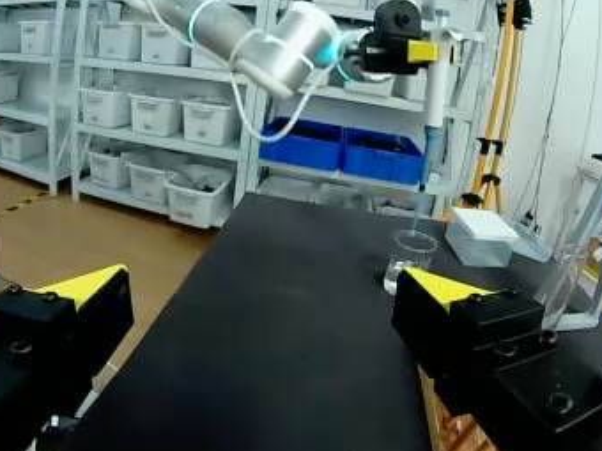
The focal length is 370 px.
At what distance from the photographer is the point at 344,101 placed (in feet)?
7.596

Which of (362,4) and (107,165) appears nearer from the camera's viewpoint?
(362,4)

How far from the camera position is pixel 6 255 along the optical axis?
1465 mm

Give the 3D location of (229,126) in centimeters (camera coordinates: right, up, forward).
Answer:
(-39.4, 54.0, 197.2)

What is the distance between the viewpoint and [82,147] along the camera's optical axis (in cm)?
217.9

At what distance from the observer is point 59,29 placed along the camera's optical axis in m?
1.742

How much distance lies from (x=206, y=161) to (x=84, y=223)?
87.5cm

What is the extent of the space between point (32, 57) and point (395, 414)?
8.778 ft

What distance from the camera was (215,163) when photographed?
7.559 feet

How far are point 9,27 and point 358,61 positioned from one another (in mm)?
2954

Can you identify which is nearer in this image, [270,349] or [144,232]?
[270,349]

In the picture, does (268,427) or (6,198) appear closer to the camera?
(268,427)

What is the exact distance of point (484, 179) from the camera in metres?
1.941

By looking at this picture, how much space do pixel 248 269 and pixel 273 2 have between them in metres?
1.597

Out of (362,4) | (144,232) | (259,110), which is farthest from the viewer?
(144,232)

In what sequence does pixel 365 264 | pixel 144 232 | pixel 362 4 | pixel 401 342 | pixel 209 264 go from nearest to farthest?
pixel 401 342
pixel 209 264
pixel 365 264
pixel 362 4
pixel 144 232

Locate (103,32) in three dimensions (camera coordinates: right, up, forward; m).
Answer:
(-1.196, 1.119, 1.800)

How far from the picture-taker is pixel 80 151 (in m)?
2.158

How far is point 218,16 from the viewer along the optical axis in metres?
0.589

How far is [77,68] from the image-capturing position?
184.7 cm

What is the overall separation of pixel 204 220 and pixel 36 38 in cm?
170.4

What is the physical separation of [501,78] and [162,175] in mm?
1910

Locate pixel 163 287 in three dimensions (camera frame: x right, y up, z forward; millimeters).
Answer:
(-623, -309, 1648)
